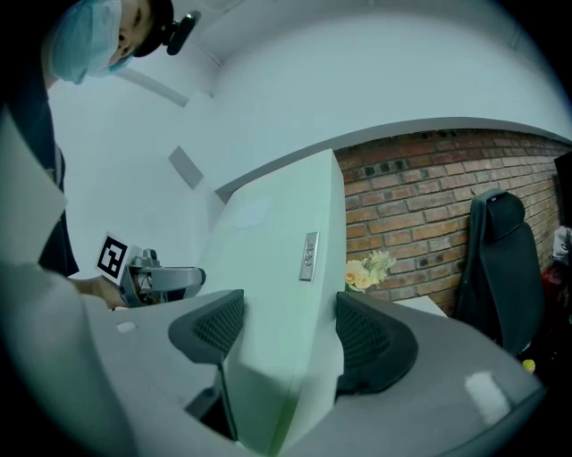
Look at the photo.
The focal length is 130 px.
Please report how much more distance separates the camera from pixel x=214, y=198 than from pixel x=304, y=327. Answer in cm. 60.8 centimetres.
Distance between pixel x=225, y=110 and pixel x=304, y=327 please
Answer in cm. 107.1 centimetres.
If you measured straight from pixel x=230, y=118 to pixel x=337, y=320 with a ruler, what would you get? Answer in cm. 96.6 centimetres.
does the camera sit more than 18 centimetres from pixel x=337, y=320 No.
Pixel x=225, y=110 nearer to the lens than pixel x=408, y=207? No.
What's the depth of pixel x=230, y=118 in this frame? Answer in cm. 62.9 centimetres.
